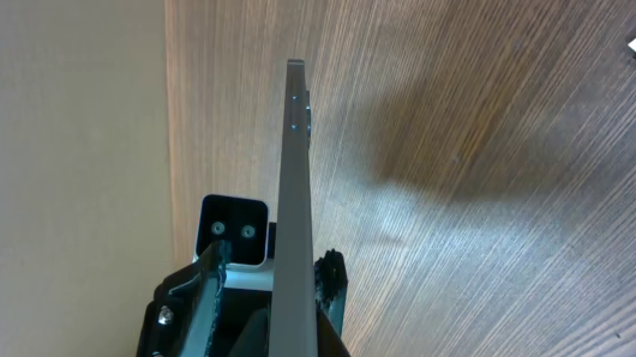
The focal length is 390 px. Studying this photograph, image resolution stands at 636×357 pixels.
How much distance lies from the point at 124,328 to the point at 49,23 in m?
0.583

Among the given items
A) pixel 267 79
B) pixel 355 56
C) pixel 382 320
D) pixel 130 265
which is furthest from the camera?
pixel 130 265

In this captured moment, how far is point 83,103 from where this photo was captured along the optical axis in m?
0.438

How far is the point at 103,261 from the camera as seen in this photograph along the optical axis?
591 millimetres

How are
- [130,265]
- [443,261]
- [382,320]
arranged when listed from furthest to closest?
1. [130,265]
2. [382,320]
3. [443,261]

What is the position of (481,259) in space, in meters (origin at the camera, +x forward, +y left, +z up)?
(0.319, -0.131, -0.065)

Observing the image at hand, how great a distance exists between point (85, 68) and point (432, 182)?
0.389m

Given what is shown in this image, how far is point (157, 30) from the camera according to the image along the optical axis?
1.535ft

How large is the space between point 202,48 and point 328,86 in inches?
7.20

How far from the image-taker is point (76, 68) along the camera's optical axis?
413mm

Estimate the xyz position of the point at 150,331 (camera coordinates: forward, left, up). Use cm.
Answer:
(18.6, 8.3, -7.6)

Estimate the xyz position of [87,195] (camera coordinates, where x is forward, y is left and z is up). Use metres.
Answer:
(0.506, 0.314, -0.024)

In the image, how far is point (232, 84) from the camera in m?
0.434

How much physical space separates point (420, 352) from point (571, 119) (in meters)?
0.272

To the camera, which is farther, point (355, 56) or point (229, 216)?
point (355, 56)

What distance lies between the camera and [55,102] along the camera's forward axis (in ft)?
1.352

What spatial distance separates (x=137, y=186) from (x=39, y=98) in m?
0.201

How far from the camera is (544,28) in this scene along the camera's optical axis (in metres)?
0.237

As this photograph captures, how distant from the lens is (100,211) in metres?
0.537

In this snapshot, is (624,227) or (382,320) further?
(382,320)

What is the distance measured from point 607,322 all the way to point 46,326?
2.274ft

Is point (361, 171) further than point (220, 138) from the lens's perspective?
No

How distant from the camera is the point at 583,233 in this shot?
0.869ft
